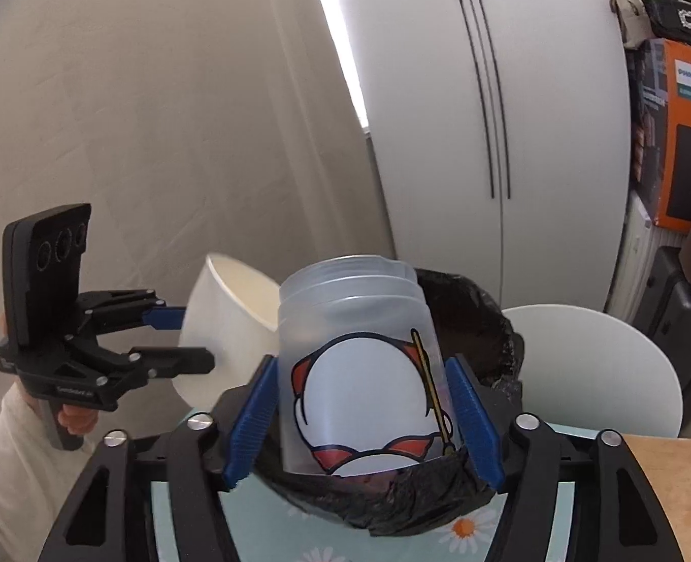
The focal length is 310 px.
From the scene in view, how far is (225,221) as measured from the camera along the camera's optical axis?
2.360 feet

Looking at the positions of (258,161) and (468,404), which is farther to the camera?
(258,161)

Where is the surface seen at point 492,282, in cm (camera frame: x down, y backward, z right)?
(0.5, -127.0, 64.6)

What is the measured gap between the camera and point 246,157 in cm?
73.3

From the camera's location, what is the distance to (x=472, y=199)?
1103 mm

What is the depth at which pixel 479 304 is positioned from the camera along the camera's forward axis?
0.833 ft

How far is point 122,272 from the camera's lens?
1.708 feet

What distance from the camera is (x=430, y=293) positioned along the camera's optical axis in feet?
1.015

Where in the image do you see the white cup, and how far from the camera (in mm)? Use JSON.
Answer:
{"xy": [218, 320], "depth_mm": 173}

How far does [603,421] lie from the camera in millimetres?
274

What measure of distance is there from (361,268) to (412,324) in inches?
1.01

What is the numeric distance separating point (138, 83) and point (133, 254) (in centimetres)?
37.0

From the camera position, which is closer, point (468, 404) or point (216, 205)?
point (468, 404)

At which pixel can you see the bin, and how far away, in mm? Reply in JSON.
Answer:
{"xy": [467, 300], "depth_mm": 270}

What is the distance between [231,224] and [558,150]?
40.81 inches

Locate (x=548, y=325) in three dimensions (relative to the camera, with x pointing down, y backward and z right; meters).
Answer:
(0.061, -0.353, 0.271)

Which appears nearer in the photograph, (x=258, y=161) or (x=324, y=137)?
(x=258, y=161)

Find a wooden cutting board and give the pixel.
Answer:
[675, 498]

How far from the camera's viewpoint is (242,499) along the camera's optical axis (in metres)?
0.316

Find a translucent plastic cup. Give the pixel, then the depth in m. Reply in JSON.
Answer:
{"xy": [360, 350], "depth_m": 0.093}

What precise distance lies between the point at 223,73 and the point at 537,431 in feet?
2.821
